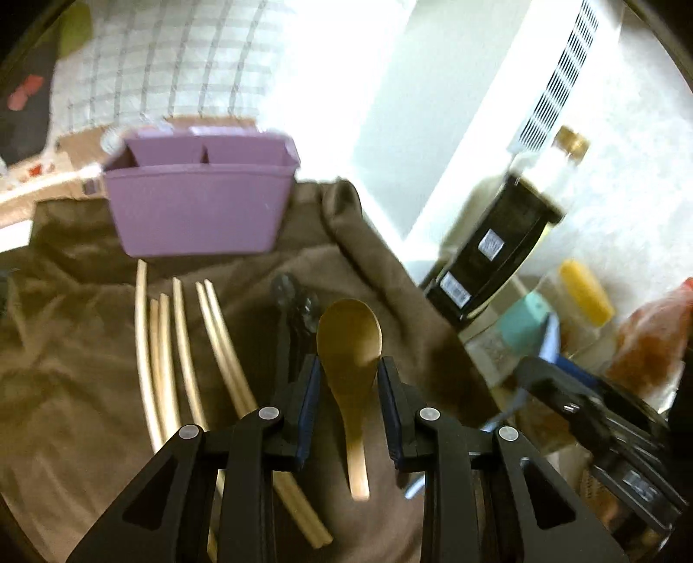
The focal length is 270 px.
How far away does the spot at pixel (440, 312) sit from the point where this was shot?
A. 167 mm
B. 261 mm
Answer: B.
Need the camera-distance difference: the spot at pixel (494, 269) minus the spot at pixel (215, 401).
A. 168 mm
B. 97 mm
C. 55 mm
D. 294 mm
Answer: C.
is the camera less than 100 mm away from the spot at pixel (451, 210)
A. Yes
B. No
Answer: B.
